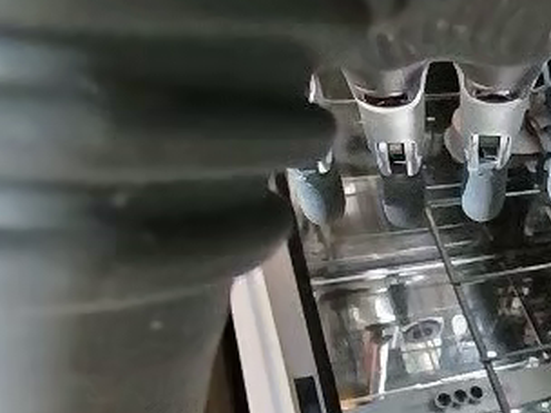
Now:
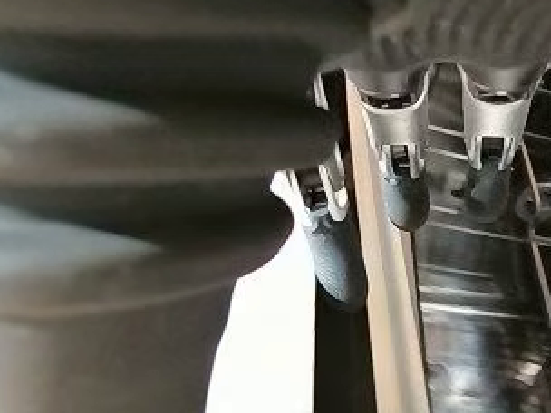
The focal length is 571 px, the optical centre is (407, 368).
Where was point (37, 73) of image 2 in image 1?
on the gripper
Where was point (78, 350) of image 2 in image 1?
on the gripper
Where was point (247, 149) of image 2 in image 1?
on the gripper
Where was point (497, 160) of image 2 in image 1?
on the gripper
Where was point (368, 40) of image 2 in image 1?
on the gripper
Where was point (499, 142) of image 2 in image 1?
on the gripper
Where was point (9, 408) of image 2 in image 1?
on the gripper
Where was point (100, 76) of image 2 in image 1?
on the gripper
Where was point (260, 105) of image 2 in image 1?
on the gripper
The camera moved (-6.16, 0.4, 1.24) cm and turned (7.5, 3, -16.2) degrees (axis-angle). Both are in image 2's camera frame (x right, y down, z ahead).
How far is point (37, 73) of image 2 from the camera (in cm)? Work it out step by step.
Match in image 1: it moves with the camera, so can't triangulate
Estimated depth ≈ 4.9 cm
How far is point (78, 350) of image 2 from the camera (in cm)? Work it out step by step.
Match in image 1: it moves with the camera, so can't triangulate
Estimated depth ≈ 5.3 cm
